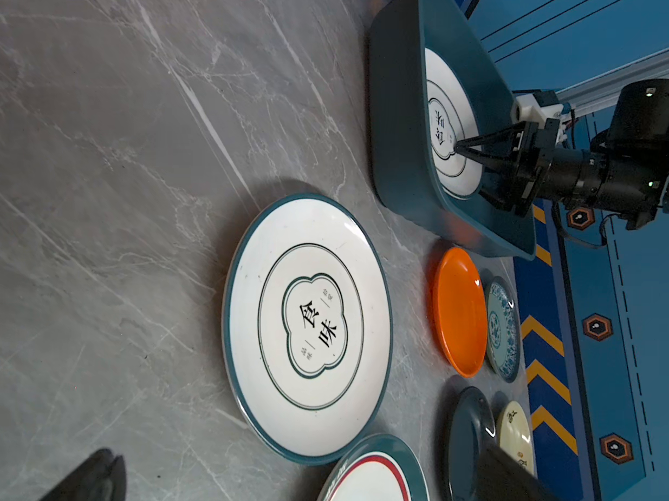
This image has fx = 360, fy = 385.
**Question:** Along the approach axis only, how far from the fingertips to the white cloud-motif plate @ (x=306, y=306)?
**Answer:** Still 0.176 meters.

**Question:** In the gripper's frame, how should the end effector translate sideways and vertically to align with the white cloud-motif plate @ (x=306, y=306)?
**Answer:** It's 0.009 meters right and 0.068 meters down.

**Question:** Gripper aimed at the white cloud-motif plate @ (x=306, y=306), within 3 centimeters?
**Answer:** no

